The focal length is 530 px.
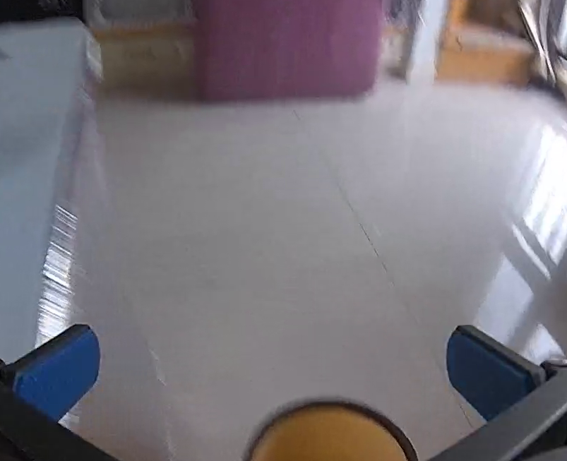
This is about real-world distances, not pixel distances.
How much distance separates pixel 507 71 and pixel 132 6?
71.82 inches

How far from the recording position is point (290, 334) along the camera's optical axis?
1178 mm

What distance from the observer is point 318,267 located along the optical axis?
135.5 cm

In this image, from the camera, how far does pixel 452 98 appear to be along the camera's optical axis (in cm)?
226.5

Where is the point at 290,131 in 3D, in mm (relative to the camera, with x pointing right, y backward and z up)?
(26, -1886, 356)

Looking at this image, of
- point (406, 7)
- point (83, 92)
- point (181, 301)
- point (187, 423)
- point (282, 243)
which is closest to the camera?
point (83, 92)

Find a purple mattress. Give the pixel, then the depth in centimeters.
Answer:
(292,3), 178.8 centimeters

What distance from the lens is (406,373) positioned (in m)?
1.118

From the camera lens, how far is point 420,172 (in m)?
1.753

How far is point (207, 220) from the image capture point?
146.2 centimetres

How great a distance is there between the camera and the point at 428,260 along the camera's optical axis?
1.413 m

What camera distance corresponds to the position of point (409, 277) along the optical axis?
4.441ft

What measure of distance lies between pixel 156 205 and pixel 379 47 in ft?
3.664

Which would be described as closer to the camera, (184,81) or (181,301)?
(181,301)

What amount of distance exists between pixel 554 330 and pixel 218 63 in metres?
1.432

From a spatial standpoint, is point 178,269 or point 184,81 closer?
point 178,269

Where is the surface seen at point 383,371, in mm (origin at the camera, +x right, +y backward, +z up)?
(220, -1117, -311)

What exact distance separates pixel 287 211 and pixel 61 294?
129.8 centimetres
